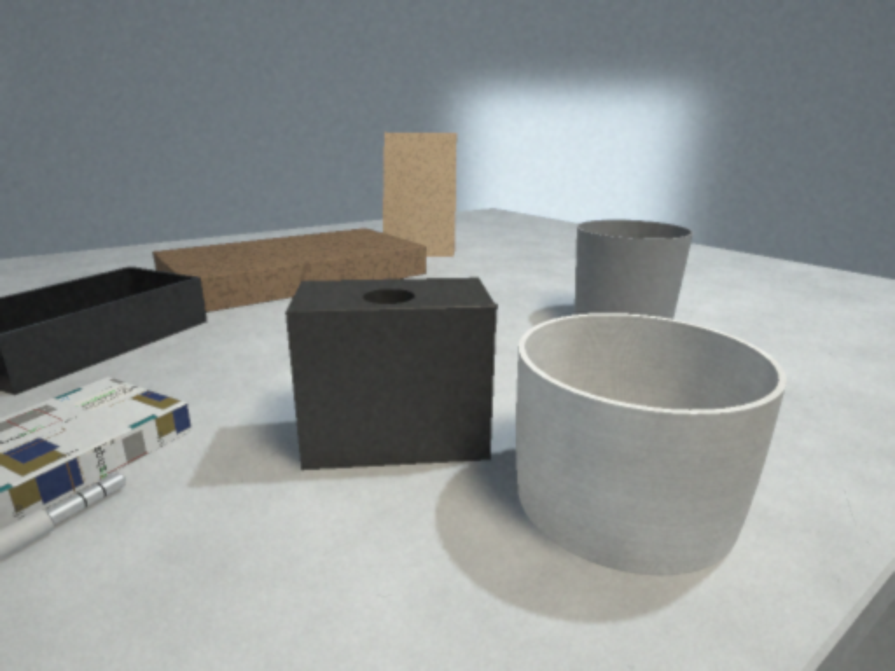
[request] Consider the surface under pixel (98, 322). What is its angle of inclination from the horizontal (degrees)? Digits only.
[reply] 90
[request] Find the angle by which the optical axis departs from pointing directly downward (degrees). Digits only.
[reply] 69
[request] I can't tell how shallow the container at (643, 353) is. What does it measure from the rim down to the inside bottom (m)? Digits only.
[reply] 0.06
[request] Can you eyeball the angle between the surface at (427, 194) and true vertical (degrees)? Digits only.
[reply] 17
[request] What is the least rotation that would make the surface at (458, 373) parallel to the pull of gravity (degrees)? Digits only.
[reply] 0
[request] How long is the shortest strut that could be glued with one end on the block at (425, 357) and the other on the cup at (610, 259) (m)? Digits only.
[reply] 0.14
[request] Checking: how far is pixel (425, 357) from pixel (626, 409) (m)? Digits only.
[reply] 0.09
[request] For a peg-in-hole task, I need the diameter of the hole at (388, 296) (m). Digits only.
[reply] 0.02
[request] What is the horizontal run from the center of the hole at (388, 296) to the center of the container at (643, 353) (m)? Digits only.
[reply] 0.11
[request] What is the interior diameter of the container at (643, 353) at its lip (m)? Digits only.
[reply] 0.09
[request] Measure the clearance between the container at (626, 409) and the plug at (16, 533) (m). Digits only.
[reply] 0.16
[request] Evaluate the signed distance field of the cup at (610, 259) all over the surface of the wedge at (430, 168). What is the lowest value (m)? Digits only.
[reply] 0.22
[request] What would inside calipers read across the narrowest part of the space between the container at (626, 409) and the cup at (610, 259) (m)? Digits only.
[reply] 0.13
